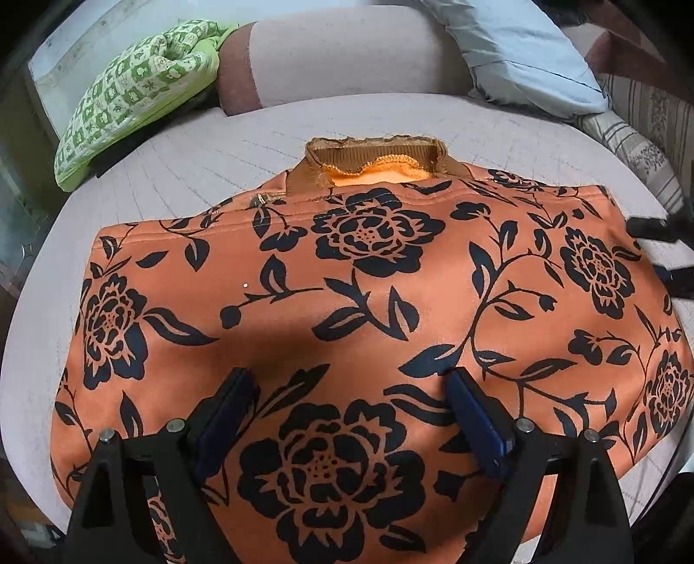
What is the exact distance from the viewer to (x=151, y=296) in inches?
4.97

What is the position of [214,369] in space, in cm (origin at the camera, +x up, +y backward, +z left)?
(-3.4, -11.2, 6.2)

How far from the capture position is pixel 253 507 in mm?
83

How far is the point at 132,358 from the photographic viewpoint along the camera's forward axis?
10.8 cm

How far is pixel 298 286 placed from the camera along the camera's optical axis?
0.413 feet

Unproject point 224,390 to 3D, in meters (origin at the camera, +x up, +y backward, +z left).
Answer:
(-0.035, -0.090, 0.046)

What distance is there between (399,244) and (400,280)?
0.082ft

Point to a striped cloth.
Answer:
[638, 142]

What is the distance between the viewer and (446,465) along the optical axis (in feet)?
0.290

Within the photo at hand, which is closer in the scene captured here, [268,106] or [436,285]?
[436,285]

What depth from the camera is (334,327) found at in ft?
0.388

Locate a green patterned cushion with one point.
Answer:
(130, 91)

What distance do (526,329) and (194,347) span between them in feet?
0.536

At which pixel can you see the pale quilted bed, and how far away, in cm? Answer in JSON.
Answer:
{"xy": [216, 148], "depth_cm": 28.5}

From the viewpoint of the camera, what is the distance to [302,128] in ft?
0.934

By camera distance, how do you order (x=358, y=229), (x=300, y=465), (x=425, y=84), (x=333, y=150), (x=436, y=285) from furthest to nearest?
(x=425, y=84) → (x=333, y=150) → (x=358, y=229) → (x=436, y=285) → (x=300, y=465)

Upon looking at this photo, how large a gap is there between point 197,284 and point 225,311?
0.031 m

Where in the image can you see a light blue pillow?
[520,52]

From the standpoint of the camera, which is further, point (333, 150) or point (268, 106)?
point (268, 106)

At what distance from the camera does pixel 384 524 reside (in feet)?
0.254

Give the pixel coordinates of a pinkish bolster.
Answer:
[347,56]

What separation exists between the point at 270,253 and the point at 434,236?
9.1cm
